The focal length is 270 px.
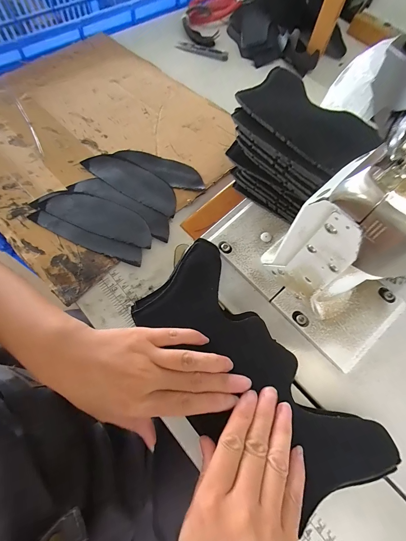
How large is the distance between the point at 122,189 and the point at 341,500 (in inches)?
15.61

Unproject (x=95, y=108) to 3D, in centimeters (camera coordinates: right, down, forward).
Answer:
(-16.3, -24.7, 40.4)

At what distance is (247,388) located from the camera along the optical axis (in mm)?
228

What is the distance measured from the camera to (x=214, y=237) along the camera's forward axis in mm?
317

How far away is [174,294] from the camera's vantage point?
10.47 inches

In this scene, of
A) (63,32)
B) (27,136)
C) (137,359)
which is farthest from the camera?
(63,32)

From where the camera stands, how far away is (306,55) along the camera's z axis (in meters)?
0.49

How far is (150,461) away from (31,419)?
0.504 ft

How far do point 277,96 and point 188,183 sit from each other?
141 mm

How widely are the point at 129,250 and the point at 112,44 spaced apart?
0.46 meters

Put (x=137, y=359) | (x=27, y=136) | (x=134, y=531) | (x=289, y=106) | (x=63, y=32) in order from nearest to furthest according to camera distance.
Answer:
(x=137, y=359), (x=289, y=106), (x=134, y=531), (x=27, y=136), (x=63, y=32)

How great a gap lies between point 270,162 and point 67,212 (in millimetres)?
243

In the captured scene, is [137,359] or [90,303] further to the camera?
[90,303]

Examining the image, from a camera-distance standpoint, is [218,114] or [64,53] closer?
[218,114]

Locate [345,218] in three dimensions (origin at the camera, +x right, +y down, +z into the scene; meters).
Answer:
(0.081, -0.030, 0.152)

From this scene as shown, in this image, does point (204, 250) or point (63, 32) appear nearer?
point (204, 250)

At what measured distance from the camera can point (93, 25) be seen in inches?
18.70

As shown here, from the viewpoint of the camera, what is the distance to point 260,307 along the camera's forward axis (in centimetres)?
29.2

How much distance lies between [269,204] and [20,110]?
1.277 feet

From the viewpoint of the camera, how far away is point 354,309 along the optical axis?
10.90 inches

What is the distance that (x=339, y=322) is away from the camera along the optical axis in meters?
0.27

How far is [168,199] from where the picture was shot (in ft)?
1.13

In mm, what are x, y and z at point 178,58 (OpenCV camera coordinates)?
(-48, -418, 525)
